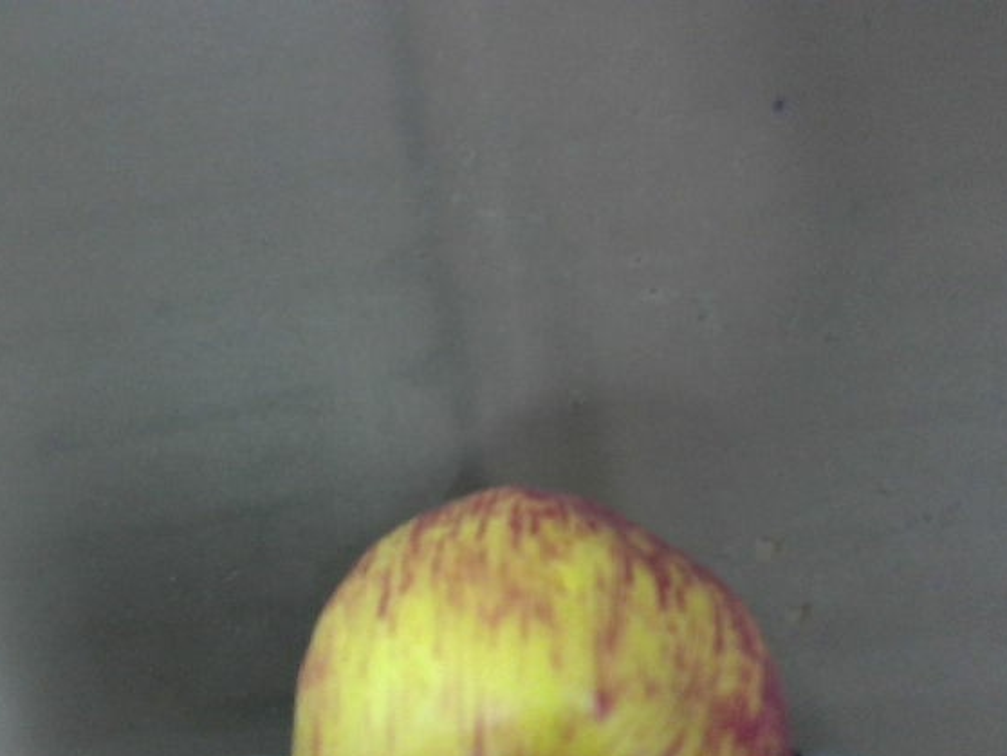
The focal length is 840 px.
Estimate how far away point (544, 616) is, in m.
0.100
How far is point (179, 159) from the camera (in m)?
0.148
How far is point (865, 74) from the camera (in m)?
0.141
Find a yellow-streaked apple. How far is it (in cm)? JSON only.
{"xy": [531, 686], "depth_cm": 9.6}
